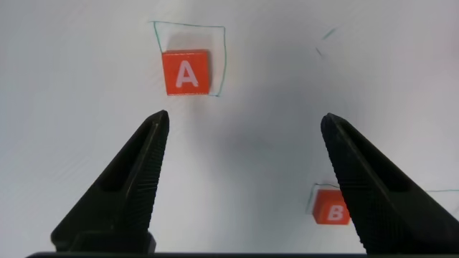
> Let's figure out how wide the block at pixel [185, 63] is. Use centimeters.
Best guess: 3.0 centimeters.
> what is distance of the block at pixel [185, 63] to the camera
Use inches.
6.0 inches or so.
